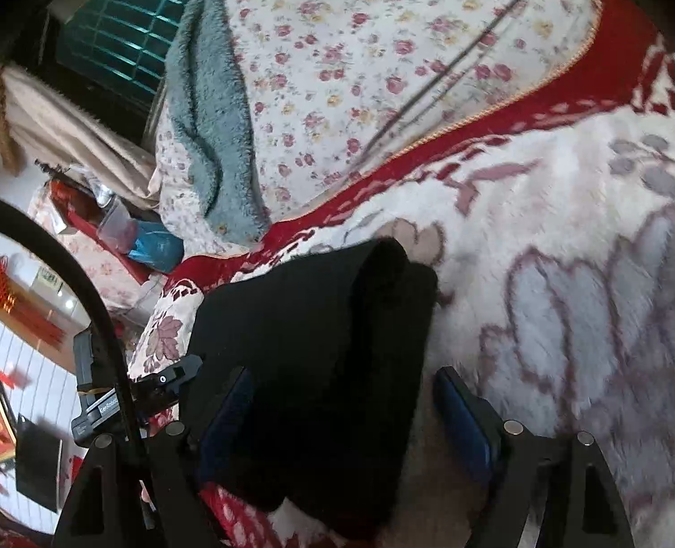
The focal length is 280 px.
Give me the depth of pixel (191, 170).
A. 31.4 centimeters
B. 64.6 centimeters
B
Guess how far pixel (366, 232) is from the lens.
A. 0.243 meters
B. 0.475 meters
A
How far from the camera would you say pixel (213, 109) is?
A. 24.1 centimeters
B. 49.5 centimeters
B
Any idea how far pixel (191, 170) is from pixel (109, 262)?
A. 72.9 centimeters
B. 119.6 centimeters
B
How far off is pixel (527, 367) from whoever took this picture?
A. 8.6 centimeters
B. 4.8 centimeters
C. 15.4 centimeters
A
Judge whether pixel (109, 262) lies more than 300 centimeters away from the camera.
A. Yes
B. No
B
